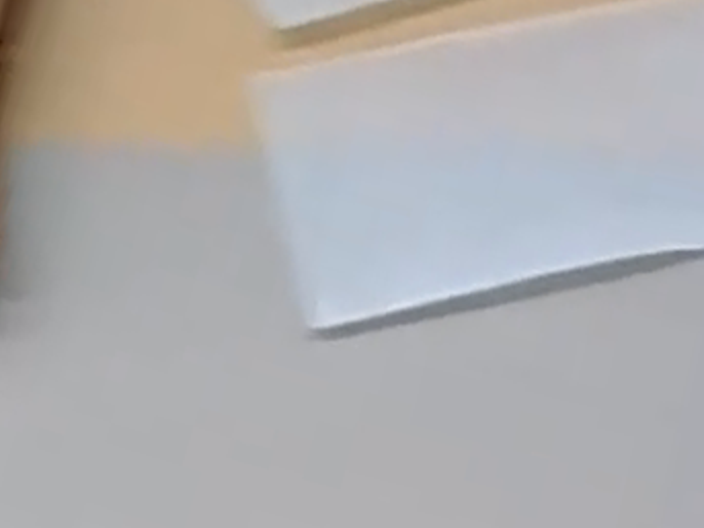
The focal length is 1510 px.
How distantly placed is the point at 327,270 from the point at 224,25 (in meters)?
0.106

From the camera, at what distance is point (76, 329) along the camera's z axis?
0.437 m

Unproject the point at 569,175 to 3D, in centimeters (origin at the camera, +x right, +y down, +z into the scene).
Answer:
(6.8, -2.7, 46.6)

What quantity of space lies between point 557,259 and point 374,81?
3.60 inches

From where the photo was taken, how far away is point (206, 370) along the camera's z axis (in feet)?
1.421

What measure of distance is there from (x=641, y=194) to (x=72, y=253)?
0.172 meters

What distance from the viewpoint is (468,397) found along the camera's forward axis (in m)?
0.438

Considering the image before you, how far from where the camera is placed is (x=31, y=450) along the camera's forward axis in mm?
415

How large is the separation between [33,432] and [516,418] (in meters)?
0.135

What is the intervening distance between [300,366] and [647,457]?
4.03 inches

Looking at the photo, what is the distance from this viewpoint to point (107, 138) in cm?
47.1

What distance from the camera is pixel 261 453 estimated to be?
0.427m

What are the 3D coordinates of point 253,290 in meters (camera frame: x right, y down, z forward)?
(-0.029, 0.008, 0.444)

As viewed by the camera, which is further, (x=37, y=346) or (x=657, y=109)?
(x=657, y=109)

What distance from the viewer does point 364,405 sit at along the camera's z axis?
43.7 centimetres

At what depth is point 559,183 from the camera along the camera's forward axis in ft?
1.524

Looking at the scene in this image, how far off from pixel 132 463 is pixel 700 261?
17.3 centimetres

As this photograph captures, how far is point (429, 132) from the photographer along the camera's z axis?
47.8 cm

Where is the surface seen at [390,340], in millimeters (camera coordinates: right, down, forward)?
(11, 22, 439)

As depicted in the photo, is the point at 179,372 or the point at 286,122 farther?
the point at 286,122
